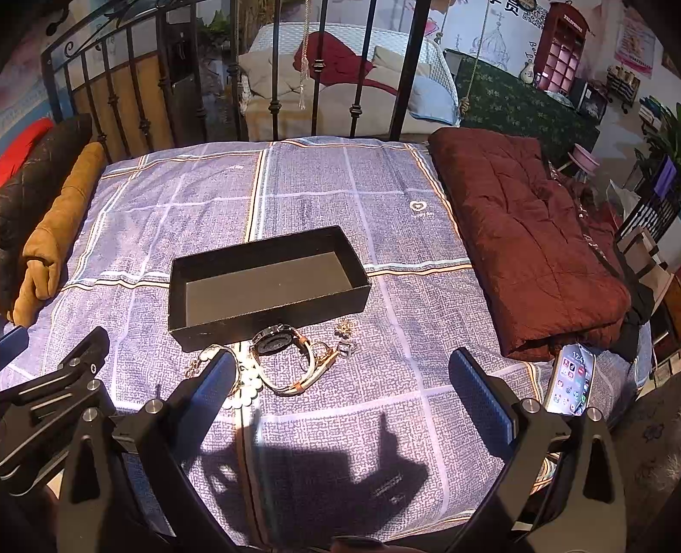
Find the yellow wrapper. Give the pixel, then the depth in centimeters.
The camera can't see the yellow wrapper from here.
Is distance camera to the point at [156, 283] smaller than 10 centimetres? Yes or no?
No
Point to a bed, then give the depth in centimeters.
[325, 190], 41 centimetres
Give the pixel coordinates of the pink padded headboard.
This image doesn't seem to have a pink padded headboard in it.
